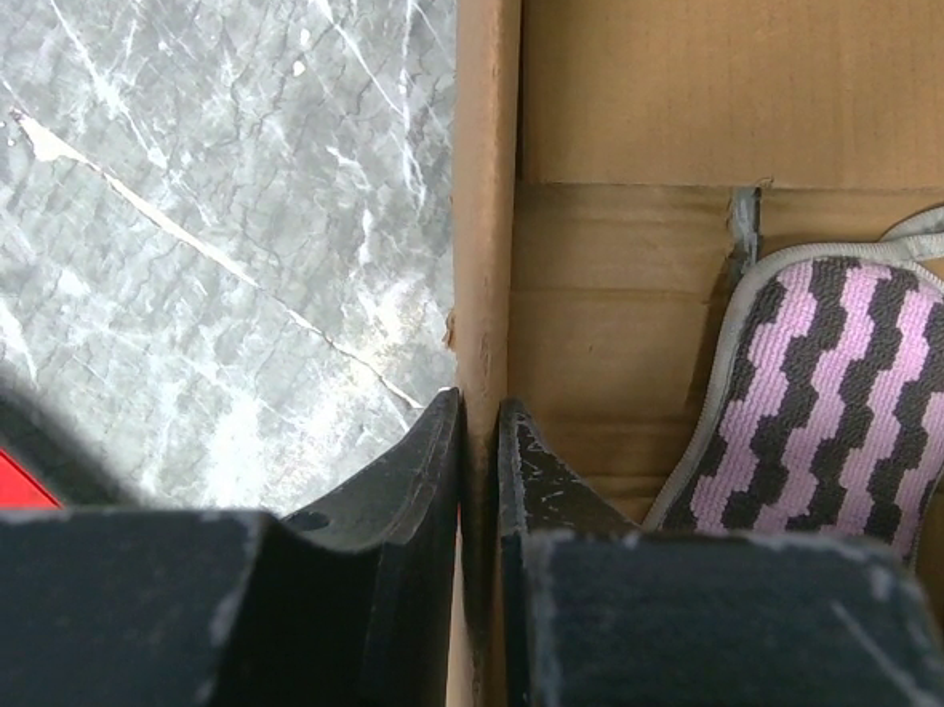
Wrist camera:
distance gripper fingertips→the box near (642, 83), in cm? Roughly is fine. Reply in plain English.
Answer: Something like 11 cm.
